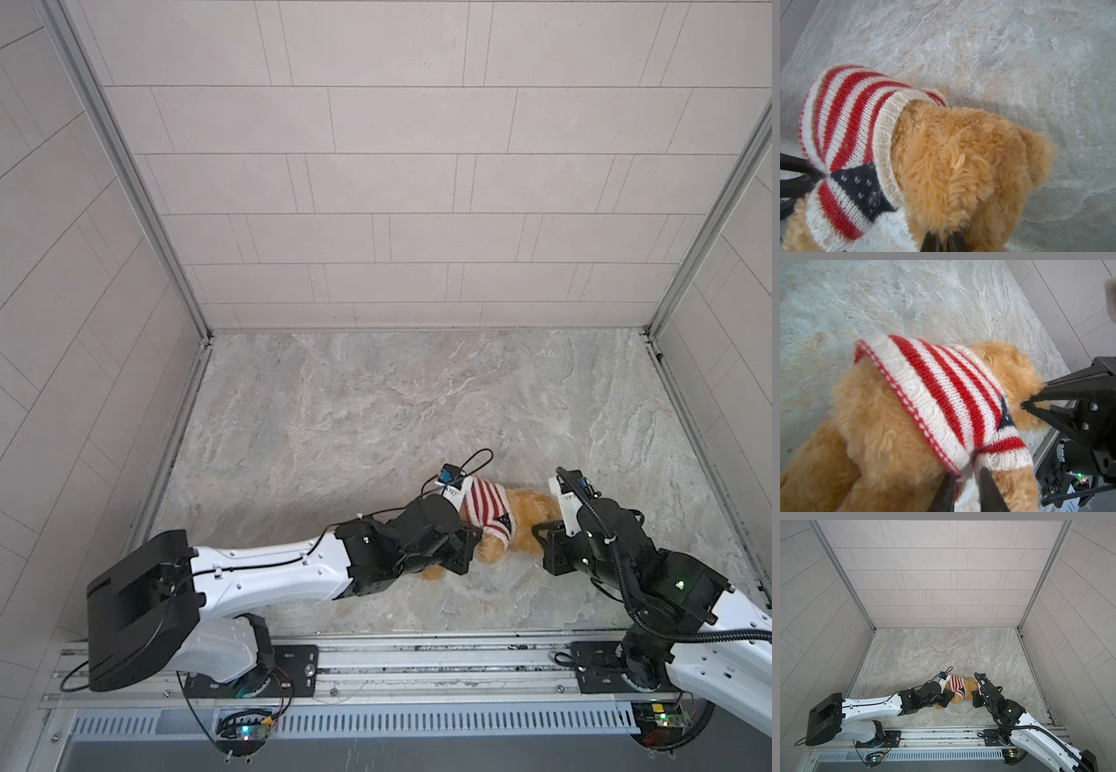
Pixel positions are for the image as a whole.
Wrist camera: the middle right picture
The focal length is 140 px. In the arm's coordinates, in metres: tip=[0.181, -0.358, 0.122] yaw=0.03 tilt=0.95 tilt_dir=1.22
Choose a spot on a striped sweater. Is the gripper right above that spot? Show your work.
Striped sweater: pixel (946, 395)
Where the gripper would land: (965, 475)
Error right in the picture: about -0.020 m
Error up in the picture: about 0.047 m
Picture right, in the arm's axes = (cos(yaw), sin(yaw)) = (cos(0.03), sin(0.03)) = (1.000, 0.030)
Picture up, in the arm's axes = (-sin(yaw), cos(yaw)) = (-0.030, 1.000)
Move = error right * picture right + error up * picture up = -0.020 * (1.000, 0.030) + 0.047 * (-0.030, 1.000) = (-0.021, 0.046) m
Goal = tip + move = (0.181, -0.358) + (-0.021, 0.046) = (0.160, -0.312) m
Distance to move = sqrt((-0.021)^2 + 0.046^2) = 0.051 m
Lined up (within 0.02 m)? 0.051 >= 0.02, so no
